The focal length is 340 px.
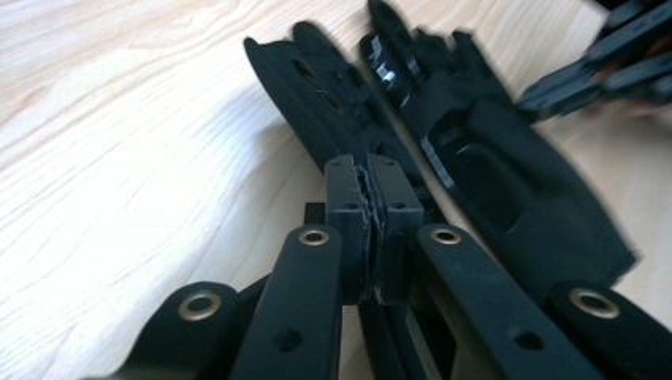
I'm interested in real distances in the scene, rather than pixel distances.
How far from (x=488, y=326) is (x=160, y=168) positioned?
0.149 metres

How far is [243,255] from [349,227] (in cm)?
7.9

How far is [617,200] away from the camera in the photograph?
0.749 ft

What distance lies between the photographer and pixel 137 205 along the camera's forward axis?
0.478 feet

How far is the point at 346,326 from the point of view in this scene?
0.143 metres

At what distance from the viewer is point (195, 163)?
0.527 feet

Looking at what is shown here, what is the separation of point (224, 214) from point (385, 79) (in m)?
0.126

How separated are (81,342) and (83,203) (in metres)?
0.054

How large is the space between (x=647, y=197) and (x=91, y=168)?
33.7 centimetres

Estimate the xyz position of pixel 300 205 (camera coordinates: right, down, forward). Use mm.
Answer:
(-16, 8, 166)

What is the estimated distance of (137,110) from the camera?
0.165 m

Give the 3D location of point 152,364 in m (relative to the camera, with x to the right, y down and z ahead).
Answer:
(-0.026, 0.025, 0.048)

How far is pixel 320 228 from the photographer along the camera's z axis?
0.266 ft

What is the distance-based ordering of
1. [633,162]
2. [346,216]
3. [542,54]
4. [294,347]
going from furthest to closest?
[542,54]
[633,162]
[346,216]
[294,347]

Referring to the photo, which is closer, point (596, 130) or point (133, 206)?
point (133, 206)

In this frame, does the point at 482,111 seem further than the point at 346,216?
Yes

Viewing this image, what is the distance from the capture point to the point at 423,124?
201 millimetres

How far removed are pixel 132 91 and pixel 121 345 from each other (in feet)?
0.383

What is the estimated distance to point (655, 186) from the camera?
247mm

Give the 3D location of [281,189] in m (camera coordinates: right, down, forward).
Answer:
(-0.026, 0.000, 0.167)

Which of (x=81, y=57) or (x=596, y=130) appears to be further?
(x=596, y=130)

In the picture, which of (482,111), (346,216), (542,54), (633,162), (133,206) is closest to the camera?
(346,216)

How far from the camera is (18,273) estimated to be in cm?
12.4
